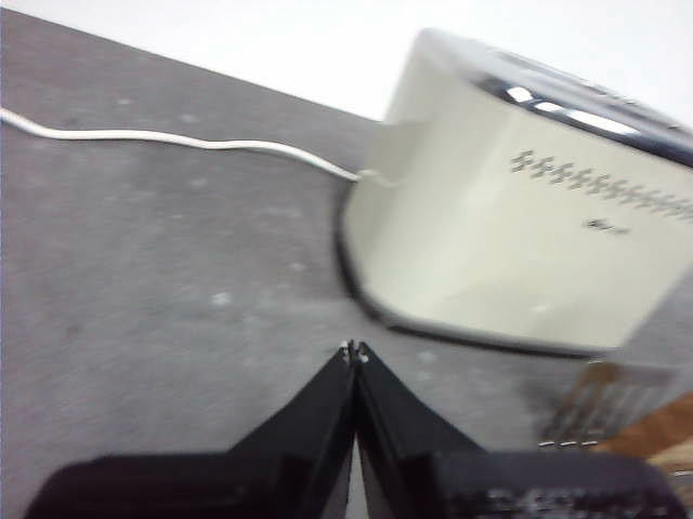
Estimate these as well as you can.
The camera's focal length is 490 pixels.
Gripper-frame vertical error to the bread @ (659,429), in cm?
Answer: 9.3 centimeters down
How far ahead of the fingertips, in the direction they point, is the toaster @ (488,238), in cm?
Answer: 16.7 centimeters
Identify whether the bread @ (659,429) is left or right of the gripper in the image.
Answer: Right
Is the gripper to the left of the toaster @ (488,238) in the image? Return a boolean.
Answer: True
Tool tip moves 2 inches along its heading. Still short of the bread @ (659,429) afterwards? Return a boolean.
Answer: True
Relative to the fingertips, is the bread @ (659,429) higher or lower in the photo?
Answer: Lower
